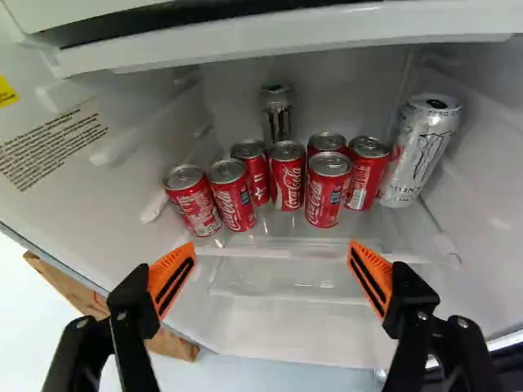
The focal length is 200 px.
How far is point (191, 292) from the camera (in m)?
0.36
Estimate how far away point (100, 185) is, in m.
0.19
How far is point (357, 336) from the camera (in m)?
0.51
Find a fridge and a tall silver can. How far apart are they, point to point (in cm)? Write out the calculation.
Fridge: pixel (102, 112), depth ~ 18.4 cm
Tall silver can: pixel (429, 118), depth ~ 21.9 cm
Gap across the image ~ 34.2 cm
Depth gap = 21.9 - 18.4 = 3.5 cm
Straight-line distance = sqrt(gap across the image**2 + depth gap**2) = sqrt(34.2**2 + 3.5**2) = 34.4 cm
